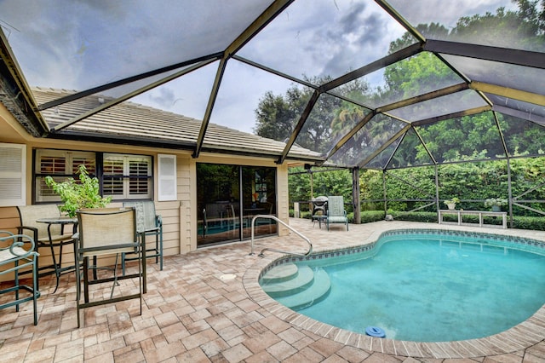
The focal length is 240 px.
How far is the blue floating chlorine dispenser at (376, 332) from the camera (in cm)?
272.1
